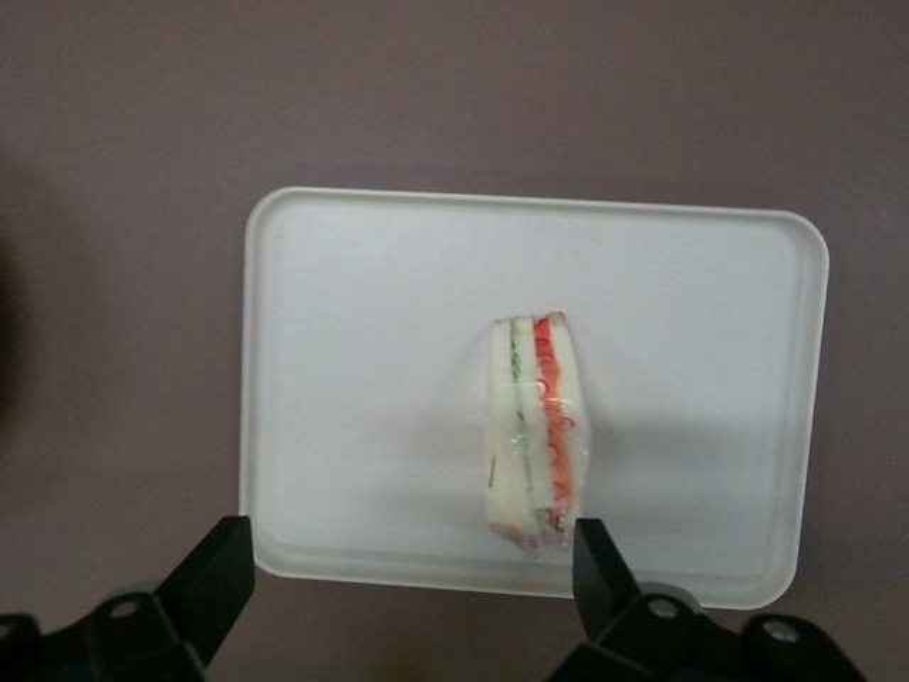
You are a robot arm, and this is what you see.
[request] Locate the tray and estimate the distance from the camera (millimetres).
[reply] (355, 355), 371 millimetres
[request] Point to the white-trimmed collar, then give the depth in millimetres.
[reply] I don't see the white-trimmed collar anywhere in the frame.
